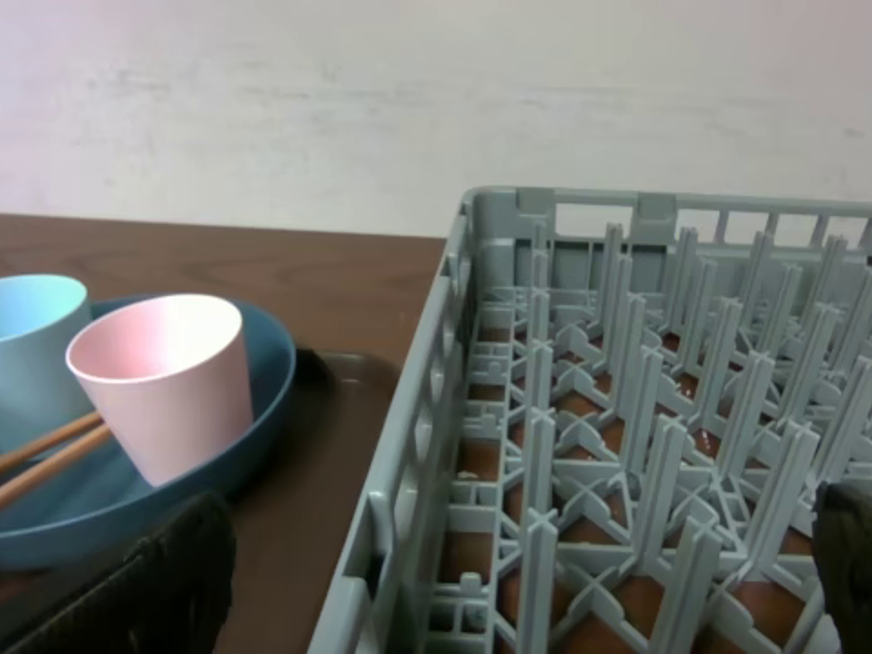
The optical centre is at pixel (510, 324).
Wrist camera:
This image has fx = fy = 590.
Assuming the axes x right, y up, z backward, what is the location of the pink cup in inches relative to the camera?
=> -7.3, -0.6, -12.2
